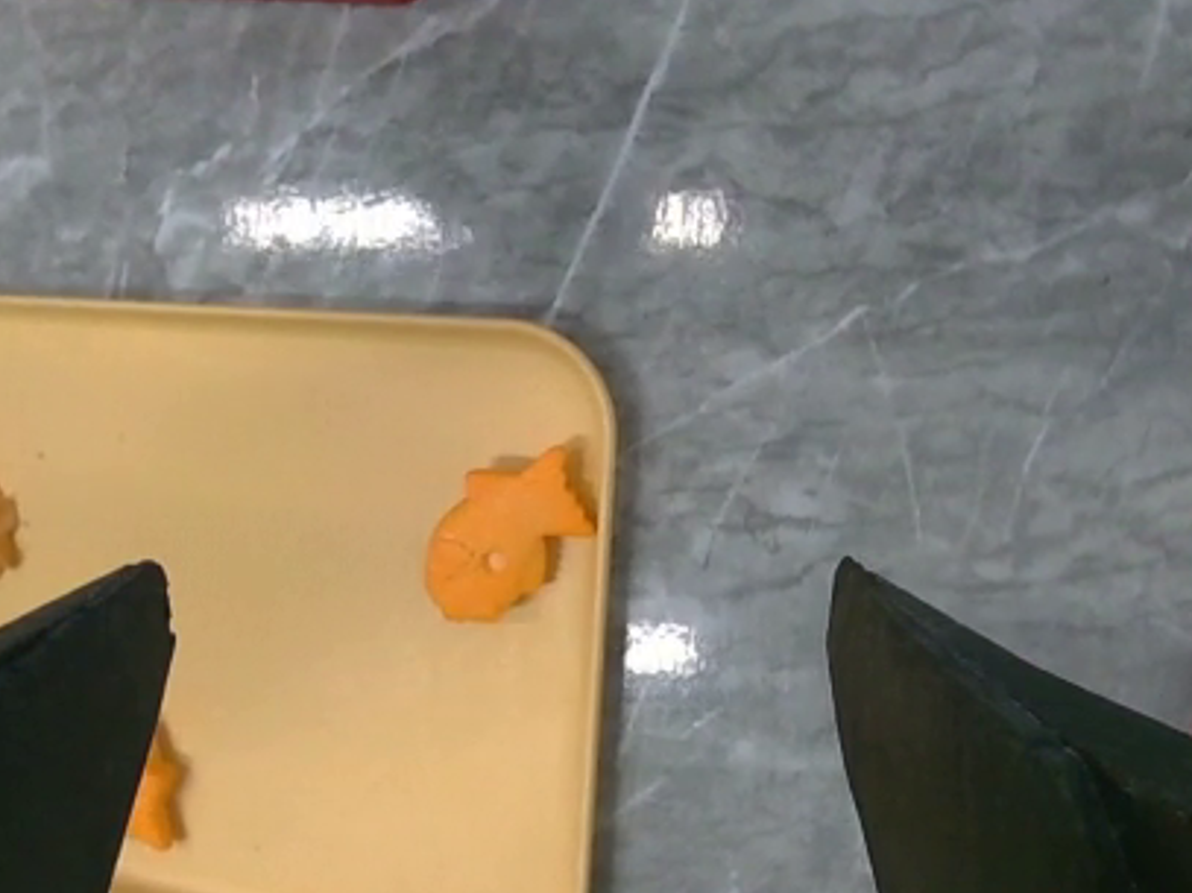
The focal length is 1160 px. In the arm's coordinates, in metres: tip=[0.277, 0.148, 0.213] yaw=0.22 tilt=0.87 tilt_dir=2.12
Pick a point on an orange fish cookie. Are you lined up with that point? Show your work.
Orange fish cookie: pixel (487, 560)
Spot straight below the gripper: (765, 471)
Offset right in the picture ≈ -0.080 m
Offset up in the picture ≈ -0.028 m
Picture right, in the arm's axes = (cos(yaw), sin(yaw)) = (cos(0.22), sin(0.22)) = (0.976, 0.218)
Picture up, in the arm's axes = (-sin(yaw), cos(yaw)) = (-0.218, 0.976)
Move = offset right × picture right + offset up × picture up = -0.080 × (0.976, 0.218) + (-0.028) × (-0.218, 0.976) = (-0.072, -0.045) m
Target = tip + move = (0.277, 0.148) + (-0.072, -0.045) = (0.205, 0.103) m
Distance to move = √((-0.072)² + (-0.045)²) = 0.085 m
Lined up (within 0.02 m)? 0.085 ≥ 0.02, so no
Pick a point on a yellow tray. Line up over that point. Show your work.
Yellow tray: pixel (388, 789)
Spot straight below the gripper: (765, 471)
Offset right in the picture ≈ -0.123 m
Offset up in the picture ≈ -0.111 m
Picture right, in the arm's axes = (cos(yaw), sin(yaw)) = (cos(0.22), sin(0.22)) = (0.976, 0.218)
Picture up, in the arm's axes = (-sin(yaw), cos(yaw)) = (-0.218, 0.976)
Move = offset right × picture right + offset up × picture up = -0.123 × (0.976, 0.218) + (-0.111) × (-0.218, 0.976) = (-0.096, -0.135) m
Target = tip + move = (0.277, 0.148) + (-0.096, -0.135) = (0.181, 0.013) m
Distance to move = √((-0.096)² + (-0.135)²) = 0.166 m
Lined up to begin with (within 0.02 m)? 0.166 ≥ 0.02, so no
